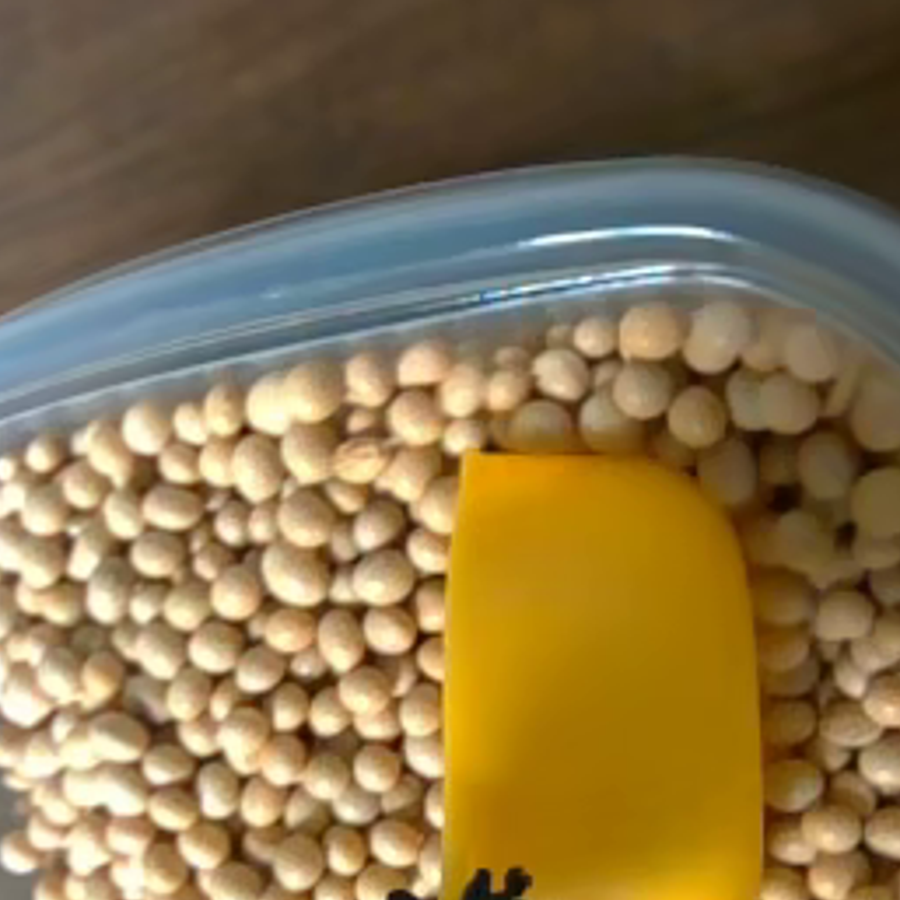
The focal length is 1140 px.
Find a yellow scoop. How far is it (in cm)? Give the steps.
Pixel: (600, 597)
Opposite edges: (445, 724), (756, 733)
Size in pixels = sqrt((756 - 445)^2 + (733 - 724)^2) = 311 px
True size ≈ 3.1 cm
Depth = focal length * true size / size in pixels = 1140 * 3.1 / 311 = 11.4 cm
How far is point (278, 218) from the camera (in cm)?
19.4
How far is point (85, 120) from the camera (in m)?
0.207
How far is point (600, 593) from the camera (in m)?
0.112
